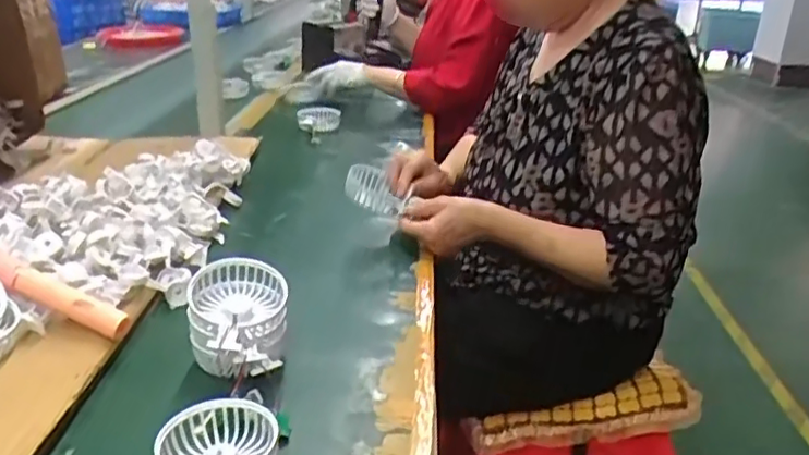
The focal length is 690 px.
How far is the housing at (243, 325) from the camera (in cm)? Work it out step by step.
Edges: (233, 256), (233, 377)
True size ≈ 11.2 cm
Size in the image = 377 - 256 = 121 px
Depth = focal length × true size / size in the image = 690 × 11.2 / 121 = 63.9 cm
